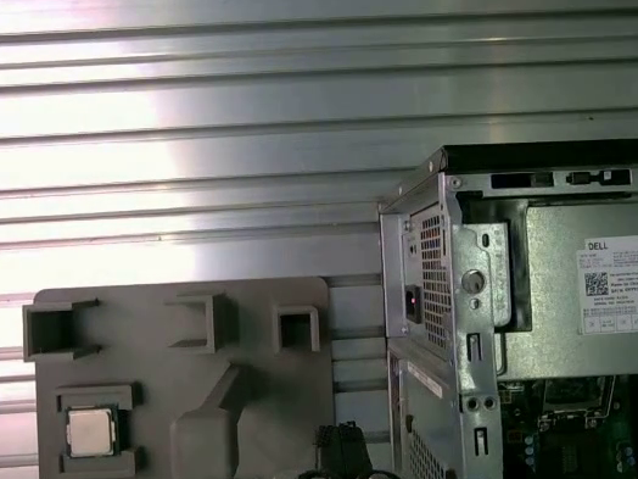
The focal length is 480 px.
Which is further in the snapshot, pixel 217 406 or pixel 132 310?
pixel 132 310

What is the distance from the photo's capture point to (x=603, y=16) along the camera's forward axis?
0.390m

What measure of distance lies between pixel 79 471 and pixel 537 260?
13.09 inches

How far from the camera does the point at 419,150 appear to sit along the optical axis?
0.376m

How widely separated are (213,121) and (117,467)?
0.864 ft

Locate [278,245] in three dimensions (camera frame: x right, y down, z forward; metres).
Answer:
(-0.031, 0.005, 0.366)

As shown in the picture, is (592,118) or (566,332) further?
(592,118)

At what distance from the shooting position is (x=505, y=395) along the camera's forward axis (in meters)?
0.339

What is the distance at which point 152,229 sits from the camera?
36.4 centimetres

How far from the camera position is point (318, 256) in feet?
1.203

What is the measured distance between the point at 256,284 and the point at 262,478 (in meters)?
0.143

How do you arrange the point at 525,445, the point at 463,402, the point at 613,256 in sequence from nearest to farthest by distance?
the point at 463,402, the point at 613,256, the point at 525,445

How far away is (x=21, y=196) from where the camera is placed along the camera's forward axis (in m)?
0.364

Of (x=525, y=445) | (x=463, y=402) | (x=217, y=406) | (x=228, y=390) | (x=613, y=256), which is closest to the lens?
(x=463, y=402)

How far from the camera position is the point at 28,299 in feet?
1.171

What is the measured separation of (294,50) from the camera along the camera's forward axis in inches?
14.87

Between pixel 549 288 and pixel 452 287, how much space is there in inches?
1.92

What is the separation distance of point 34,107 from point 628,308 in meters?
0.410

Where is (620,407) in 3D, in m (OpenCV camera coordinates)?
(0.222, 0.124, 0.350)

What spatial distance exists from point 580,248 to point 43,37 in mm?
399

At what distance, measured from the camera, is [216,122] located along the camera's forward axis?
0.371 m

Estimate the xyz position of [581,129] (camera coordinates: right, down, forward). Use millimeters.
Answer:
(207, -86, 383)

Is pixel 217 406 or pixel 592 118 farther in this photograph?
pixel 592 118
